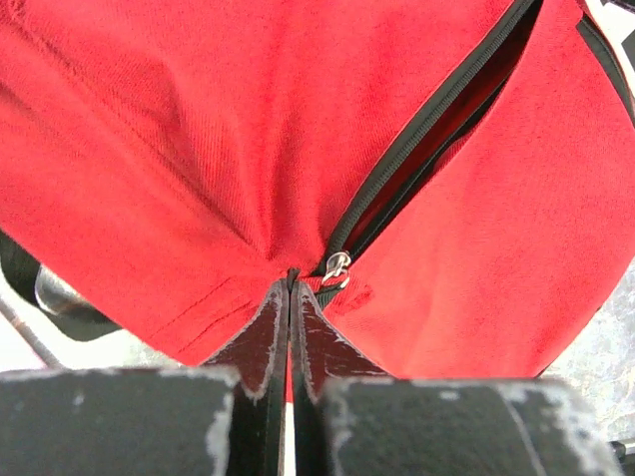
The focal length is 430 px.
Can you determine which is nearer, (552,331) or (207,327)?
(207,327)

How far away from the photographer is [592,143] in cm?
28.2

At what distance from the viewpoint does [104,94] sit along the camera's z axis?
203 millimetres

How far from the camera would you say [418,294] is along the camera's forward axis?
263 millimetres

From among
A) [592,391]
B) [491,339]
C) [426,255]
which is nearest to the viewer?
[426,255]

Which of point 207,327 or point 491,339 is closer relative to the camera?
point 207,327

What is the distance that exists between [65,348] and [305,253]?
0.541 feet

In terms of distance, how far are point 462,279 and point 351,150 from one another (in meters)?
0.11

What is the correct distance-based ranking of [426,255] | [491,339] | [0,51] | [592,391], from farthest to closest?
1. [592,391]
2. [491,339]
3. [426,255]
4. [0,51]

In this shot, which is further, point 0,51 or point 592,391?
point 592,391

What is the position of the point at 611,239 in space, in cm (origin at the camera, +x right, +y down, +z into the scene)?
(19.1, 0.1, 28.8)

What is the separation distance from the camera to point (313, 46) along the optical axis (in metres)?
0.22

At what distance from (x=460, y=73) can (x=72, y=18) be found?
7.69 inches

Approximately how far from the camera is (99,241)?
210mm

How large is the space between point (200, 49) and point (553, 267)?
0.812ft

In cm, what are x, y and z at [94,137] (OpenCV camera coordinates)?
(-10.9, -4.9, 20.4)

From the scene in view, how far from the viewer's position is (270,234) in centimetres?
22.5

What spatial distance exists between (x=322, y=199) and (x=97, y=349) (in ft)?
0.57

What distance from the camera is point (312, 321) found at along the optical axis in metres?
0.10

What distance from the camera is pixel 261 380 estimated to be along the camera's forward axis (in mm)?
69

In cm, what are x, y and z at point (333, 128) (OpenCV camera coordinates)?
(0.8, -5.7, 22.5)

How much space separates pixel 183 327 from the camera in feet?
0.72

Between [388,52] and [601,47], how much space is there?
16.2 centimetres
